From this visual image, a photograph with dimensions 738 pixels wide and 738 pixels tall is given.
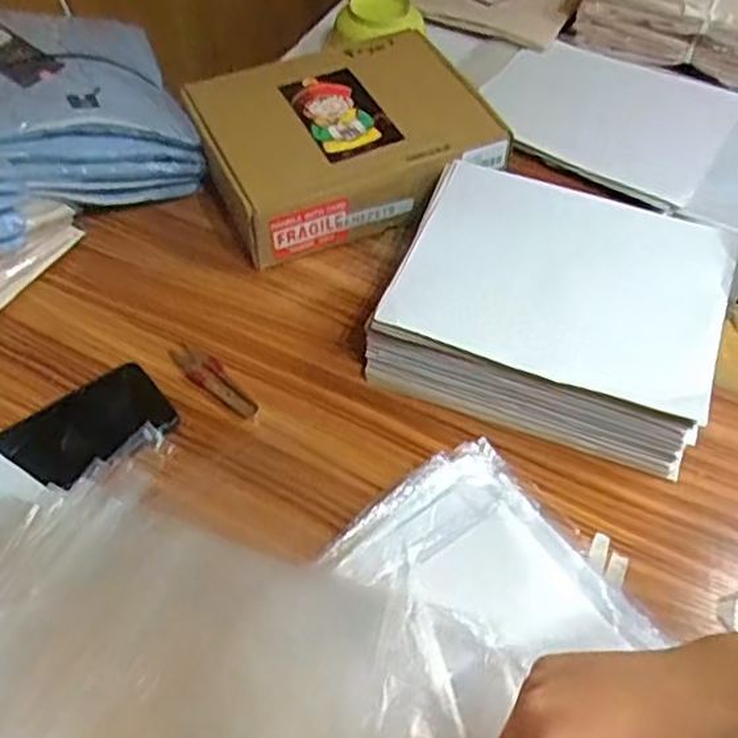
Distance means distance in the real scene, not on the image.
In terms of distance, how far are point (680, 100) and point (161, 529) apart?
765mm

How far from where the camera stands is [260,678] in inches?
18.80

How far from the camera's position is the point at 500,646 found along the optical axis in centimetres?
48.5

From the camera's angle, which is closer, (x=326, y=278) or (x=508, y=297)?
(x=508, y=297)

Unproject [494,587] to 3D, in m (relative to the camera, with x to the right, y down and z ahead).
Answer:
(0.084, 0.145, 0.516)

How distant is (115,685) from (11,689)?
6.0 cm

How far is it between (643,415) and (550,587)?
143 millimetres

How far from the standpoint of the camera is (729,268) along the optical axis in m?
0.637

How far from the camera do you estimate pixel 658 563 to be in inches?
22.09

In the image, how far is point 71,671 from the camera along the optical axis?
475 mm

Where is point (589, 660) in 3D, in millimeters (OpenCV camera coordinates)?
(113, 150, 399)

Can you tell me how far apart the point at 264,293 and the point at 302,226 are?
7.0cm

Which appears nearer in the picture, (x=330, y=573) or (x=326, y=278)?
(x=330, y=573)

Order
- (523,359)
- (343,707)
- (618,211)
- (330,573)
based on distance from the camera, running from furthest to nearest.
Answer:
(618,211) → (523,359) → (330,573) → (343,707)

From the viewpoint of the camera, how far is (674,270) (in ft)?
2.053

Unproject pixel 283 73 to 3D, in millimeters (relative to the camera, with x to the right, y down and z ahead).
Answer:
(-85, -297, 779)

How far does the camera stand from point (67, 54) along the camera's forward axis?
2.408ft

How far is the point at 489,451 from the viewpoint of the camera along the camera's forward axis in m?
0.587

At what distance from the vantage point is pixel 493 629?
0.493 m

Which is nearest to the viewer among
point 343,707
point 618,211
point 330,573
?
point 343,707

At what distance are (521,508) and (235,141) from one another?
41.6cm

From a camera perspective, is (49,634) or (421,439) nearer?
(49,634)

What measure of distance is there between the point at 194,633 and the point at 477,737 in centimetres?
18.5
